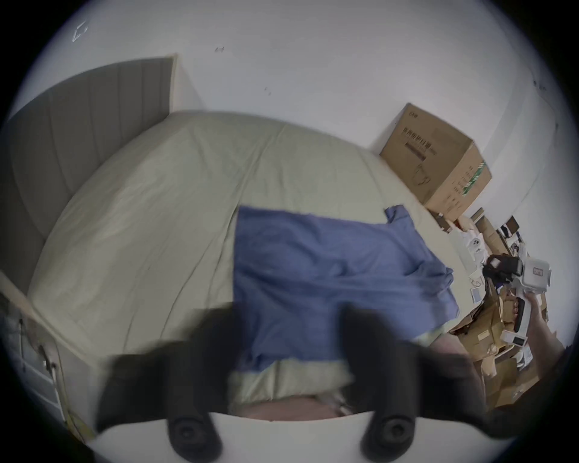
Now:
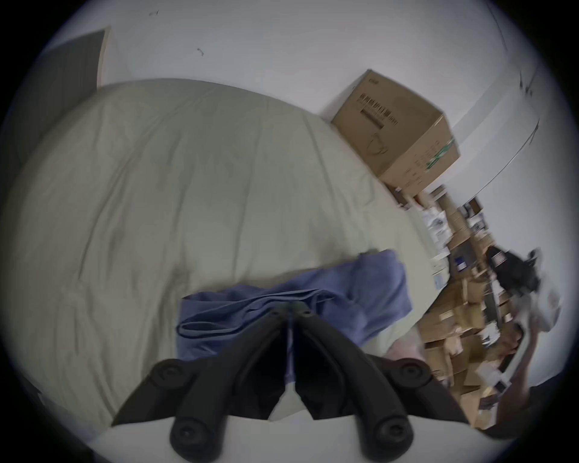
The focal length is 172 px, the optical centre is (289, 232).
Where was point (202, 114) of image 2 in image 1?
[287, 151]
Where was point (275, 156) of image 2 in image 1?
[350, 190]
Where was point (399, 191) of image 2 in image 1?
[441, 216]
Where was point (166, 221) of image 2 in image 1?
[294, 231]
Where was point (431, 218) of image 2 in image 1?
[469, 239]
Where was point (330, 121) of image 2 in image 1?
[379, 155]
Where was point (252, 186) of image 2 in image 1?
[342, 212]
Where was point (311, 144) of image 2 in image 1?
[370, 179]
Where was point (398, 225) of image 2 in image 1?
[441, 245]
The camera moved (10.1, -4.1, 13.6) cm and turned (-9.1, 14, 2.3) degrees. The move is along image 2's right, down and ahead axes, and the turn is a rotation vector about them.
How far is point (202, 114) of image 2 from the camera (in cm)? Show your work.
Match in image 1: (287, 151)
Lens distortion: too large to triangulate
Depth ≈ 39.4 cm
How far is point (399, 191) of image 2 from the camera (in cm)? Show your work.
Match in image 1: (441, 216)
Lens distortion: too large to triangulate
Depth ≈ 87.0 cm
